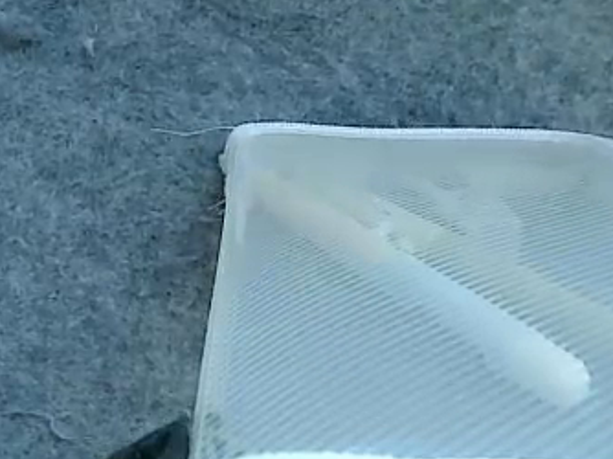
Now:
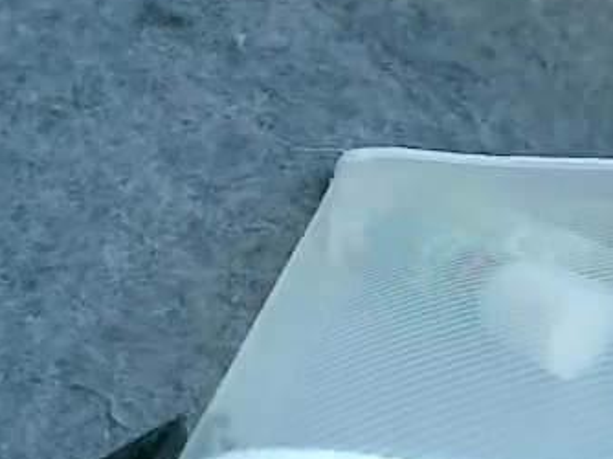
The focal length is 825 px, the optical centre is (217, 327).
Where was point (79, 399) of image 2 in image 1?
[20, 425]
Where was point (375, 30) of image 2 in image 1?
[215, 2]
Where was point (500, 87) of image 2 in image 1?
[347, 25]
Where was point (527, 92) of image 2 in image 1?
[375, 24]
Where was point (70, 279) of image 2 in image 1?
out of view
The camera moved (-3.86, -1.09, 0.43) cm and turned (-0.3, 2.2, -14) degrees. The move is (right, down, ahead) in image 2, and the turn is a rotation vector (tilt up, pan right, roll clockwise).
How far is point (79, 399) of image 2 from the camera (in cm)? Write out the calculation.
Same point in image 1: (20, 425)
Lens distortion: small
Without the rotation = (20, 425) rotated by (0.3, -2.2, 14) degrees = (-31, 367)
Parallax in x = -31 - 79 = -110 px
Pixels from centre = -31 - 217 = -248 px
Depth = (focal length * move right - pixels from centre * move ahead) / parallax = (825 * (-3.86) - (-248) * 0.43) / (-110) = (-3184.5 - (-106.64)) / (-110) = -3077.86 / (-110) = 28.0 cm
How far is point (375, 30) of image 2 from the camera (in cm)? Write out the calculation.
Same point in image 1: (215, 2)
Lens distortion: small
Without the rotation = (215, 2) rotated by (0.3, -2.2, 14) degrees = (263, 3)
Parallax in x = 263 - 375 = -112 px
Pixels from centre = 263 - 217 = 46 px
Depth = (focal length * move right - pixels from centre * move ahead) / parallax = (825 * (-3.86) - 46 * 0.43) / (-112) = (-3184.5 - 19.78) / (-112) = -3204.28 / (-112) = 28.6 cm
